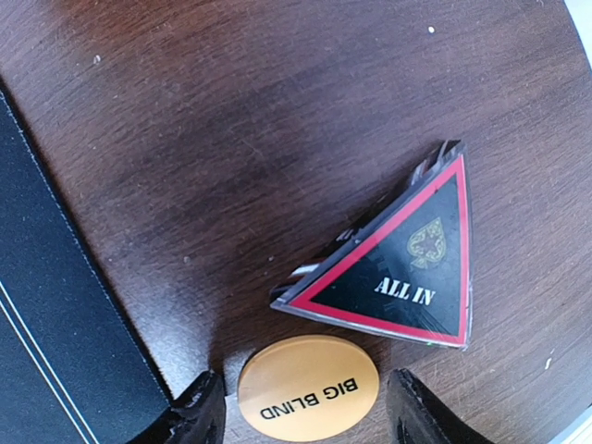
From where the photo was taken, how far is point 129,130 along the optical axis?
0.248ft

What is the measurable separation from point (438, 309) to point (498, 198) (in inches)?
1.66

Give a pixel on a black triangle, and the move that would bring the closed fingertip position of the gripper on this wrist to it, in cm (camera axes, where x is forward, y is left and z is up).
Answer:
(399, 263), offset (-1.2, -2.5, 4.3)

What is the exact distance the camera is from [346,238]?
0.083 metres

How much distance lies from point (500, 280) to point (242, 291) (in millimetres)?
90

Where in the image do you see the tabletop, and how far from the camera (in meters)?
[231, 140], 0.079 meters

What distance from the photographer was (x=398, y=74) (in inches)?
3.15

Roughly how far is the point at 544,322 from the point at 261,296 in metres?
0.123

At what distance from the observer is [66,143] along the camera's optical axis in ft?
0.241

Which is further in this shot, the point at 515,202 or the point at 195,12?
the point at 515,202

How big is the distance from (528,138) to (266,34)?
0.304ft

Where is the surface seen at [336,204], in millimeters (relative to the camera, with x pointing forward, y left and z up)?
(85, -10, 4)

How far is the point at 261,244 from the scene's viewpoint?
0.085 meters

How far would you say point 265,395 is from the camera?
0.302 feet

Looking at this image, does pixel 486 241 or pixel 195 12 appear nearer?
pixel 195 12

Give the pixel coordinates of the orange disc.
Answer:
(308,384)

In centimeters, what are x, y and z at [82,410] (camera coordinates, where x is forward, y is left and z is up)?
(8.9, 8.7, -7.7)

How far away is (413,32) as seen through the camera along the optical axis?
7.8 centimetres

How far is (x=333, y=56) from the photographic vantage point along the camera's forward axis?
7.7 cm
